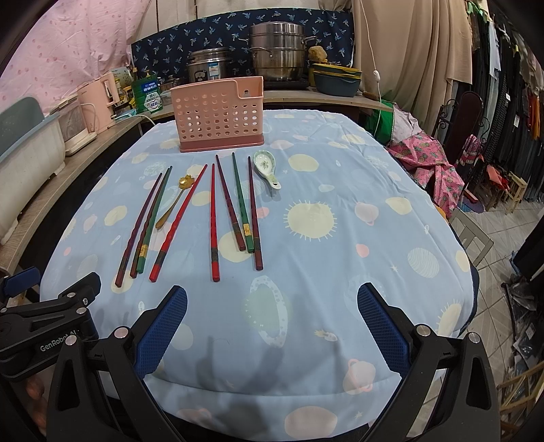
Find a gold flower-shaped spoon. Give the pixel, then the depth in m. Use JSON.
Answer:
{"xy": [175, 201], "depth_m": 0.296}

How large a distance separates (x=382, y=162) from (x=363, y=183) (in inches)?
4.44

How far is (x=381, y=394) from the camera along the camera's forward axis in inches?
4.70

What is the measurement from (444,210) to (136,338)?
1047 millimetres

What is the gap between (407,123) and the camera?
84.1 cm

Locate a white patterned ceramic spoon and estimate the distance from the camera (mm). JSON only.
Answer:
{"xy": [267, 168], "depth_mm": 343}

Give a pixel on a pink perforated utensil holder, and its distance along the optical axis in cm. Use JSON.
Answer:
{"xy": [219, 116], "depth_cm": 36.3}

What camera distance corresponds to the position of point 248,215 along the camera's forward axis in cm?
26.9

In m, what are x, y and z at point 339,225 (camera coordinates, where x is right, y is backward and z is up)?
(0.083, -0.256, 0.004)

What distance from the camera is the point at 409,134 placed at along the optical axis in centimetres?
81.6

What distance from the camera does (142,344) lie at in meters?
0.061

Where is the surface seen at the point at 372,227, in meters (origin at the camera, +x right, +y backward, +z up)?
(0.129, -0.253, 0.002)

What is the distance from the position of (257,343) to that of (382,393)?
0.401 ft

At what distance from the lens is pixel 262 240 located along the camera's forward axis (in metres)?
0.242

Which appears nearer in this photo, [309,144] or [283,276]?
[283,276]

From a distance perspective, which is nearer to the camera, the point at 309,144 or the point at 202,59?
the point at 309,144

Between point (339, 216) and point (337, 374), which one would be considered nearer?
point (337, 374)

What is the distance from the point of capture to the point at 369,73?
36.48 inches

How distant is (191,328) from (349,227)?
0.212 meters

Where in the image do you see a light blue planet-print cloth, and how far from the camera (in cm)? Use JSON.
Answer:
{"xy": [340, 238], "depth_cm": 24.2}

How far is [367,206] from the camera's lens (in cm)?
28.0
